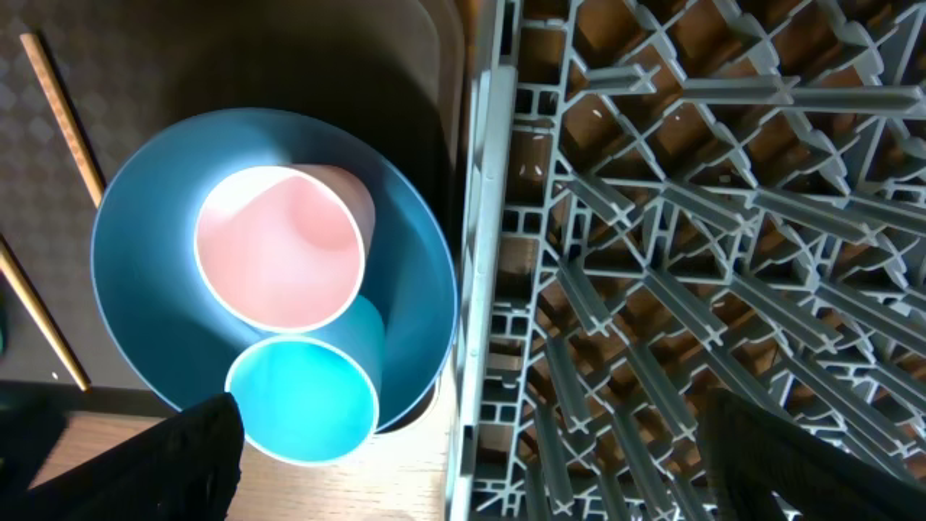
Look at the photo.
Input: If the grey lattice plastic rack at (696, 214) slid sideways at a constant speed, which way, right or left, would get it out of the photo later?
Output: left
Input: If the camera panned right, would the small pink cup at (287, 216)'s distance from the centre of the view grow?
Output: yes
